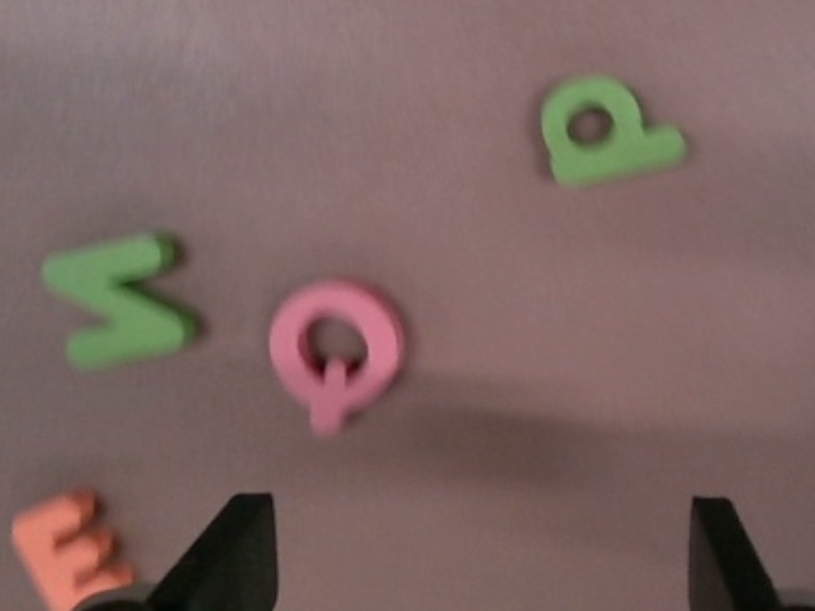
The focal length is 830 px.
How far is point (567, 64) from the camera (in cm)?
20.4
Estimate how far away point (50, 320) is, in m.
0.218
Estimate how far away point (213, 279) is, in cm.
21.5
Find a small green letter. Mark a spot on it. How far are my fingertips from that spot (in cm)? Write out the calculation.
Where the fingertips would meet: at (480, 553), depth ≈ 16.4 cm
Small green letter: at (637, 147), depth ≈ 19.9 cm
Ahead = object depth − fingertip depth = 19.9 − 16.4 = 3.5 cm
Right of the fingertips ≈ 3.6 cm
Down from the fingertips ≈ -8.5 cm
Straight-line distance = √(ahead² + right² + down²) = √(3.5² + 3.6² + (-8.5)²) = 9.9 cm
